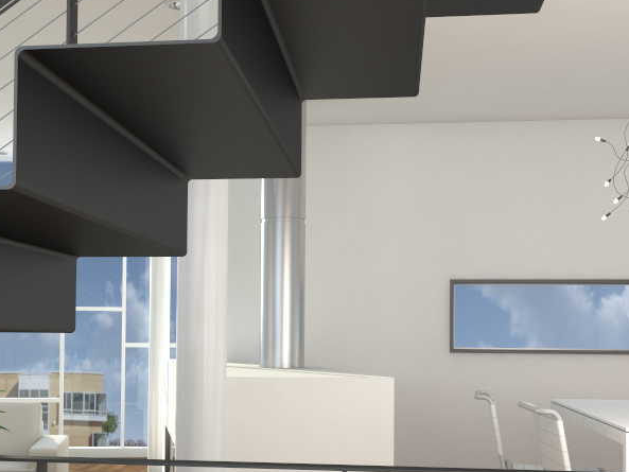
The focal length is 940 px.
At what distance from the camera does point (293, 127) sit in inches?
73.2

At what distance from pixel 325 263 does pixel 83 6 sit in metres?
2.00

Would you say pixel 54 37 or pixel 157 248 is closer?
pixel 157 248

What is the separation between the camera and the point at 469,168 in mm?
5341

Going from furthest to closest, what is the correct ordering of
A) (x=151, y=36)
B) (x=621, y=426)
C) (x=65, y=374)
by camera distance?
(x=65, y=374)
(x=151, y=36)
(x=621, y=426)

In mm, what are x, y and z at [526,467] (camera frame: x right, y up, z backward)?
(902, -984, -3990)

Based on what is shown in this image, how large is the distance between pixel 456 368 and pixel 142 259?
340 centimetres

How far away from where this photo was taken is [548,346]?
17.3 feet

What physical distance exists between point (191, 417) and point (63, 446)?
126 inches

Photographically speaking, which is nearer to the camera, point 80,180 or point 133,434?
point 80,180

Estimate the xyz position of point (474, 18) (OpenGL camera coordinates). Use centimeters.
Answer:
(60, 81, -367)

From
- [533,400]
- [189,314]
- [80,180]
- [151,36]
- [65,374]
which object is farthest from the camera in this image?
[65,374]

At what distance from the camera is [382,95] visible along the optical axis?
2.00 m

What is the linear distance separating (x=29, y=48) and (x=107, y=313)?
6.72 meters

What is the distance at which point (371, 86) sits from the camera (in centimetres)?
193

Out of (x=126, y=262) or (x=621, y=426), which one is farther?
(x=126, y=262)

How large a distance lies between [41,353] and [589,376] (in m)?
4.40

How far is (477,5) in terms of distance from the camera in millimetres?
1959

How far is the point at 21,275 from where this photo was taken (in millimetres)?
1730

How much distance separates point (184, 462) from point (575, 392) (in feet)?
11.7

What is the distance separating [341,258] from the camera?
5.35 m

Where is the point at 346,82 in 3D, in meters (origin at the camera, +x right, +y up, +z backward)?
(0.06, 0.30, -1.89)

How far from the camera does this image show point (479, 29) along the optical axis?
3.79 meters
